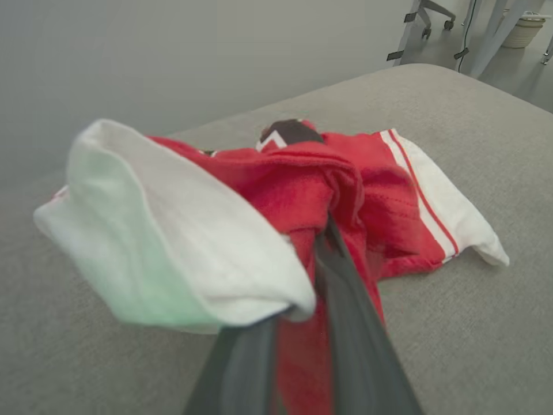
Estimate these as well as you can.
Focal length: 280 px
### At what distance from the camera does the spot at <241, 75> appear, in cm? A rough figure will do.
~53 cm

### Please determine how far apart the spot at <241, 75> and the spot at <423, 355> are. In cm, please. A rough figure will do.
~52 cm

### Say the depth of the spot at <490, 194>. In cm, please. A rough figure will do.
~28 cm

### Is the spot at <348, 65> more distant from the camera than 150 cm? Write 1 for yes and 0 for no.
0

